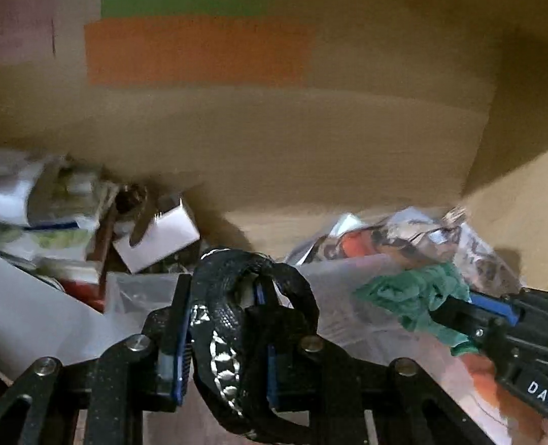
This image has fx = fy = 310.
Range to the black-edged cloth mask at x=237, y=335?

0.093 meters.

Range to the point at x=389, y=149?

0.363 meters.

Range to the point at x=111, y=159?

0.269 meters.

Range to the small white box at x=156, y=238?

0.254 meters.

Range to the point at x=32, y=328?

0.170 meters.

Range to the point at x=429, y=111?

0.344 meters.

